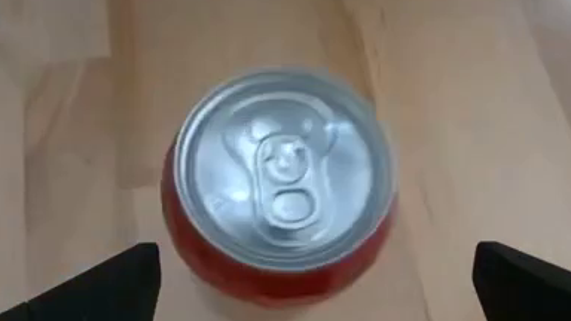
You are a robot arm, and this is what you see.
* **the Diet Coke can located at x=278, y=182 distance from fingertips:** 2.4 centimetres
